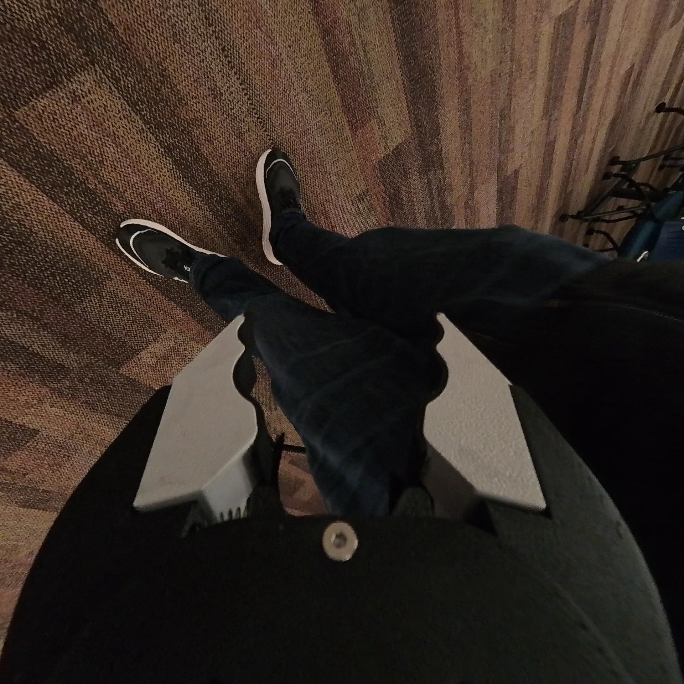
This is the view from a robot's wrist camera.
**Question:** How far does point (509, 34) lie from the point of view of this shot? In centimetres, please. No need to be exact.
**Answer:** 108

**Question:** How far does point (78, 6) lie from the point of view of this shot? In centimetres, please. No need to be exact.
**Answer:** 52

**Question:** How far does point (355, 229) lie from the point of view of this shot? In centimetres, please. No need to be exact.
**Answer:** 110

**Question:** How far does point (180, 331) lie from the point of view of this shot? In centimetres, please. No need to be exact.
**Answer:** 90

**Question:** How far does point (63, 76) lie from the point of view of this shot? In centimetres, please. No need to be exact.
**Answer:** 55

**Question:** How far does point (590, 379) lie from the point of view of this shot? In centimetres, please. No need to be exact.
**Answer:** 18

